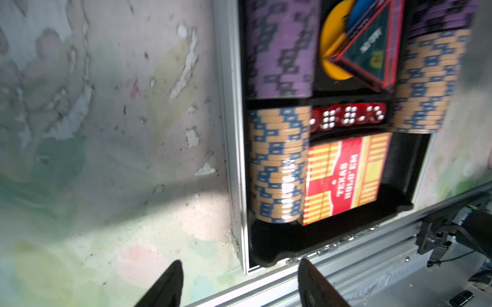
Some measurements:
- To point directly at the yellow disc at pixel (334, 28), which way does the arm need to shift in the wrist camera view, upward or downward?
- Up.
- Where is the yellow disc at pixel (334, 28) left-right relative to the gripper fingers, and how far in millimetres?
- 58mm right.
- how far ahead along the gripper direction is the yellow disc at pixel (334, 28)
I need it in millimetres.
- 69mm.
